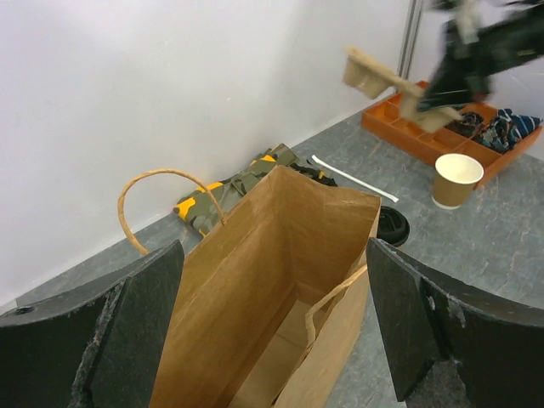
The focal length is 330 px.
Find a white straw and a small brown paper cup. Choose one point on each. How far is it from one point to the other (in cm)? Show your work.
White straw: pixel (392, 197), depth ≈ 74.6 cm
Small brown paper cup: pixel (460, 172), depth ≈ 66.2 cm
Gap in the image plane ≈ 11.9 cm
Depth gap = 74.6 - 66.2 = 8.4 cm
Total distance = √(gap in the image plane² + depth gap²) = √(11.9² + 8.4²) = 14.6 cm
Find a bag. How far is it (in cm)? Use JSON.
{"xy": [250, 344], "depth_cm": 48.2}
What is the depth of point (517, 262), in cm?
61.1
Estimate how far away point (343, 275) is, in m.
0.45
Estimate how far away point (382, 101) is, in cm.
103.2
